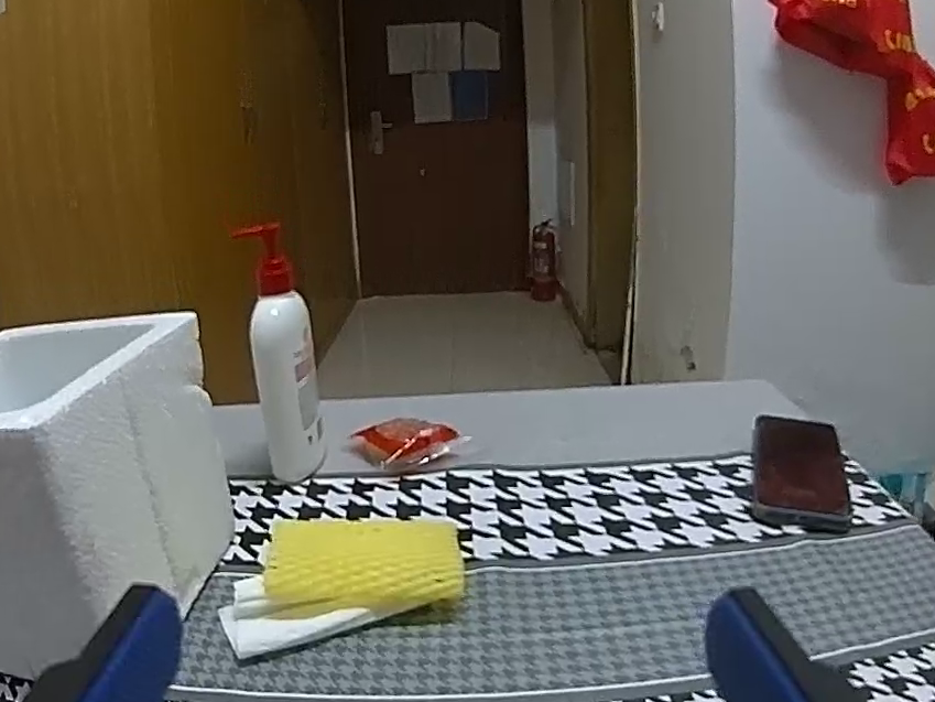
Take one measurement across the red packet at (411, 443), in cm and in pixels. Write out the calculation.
Actual span: about 8.7 cm
Edges: (351, 443), (453, 443)
Span in pixels = 453 - 351 = 102 px
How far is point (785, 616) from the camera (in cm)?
33.9
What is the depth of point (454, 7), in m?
3.37
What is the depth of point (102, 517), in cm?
28.8
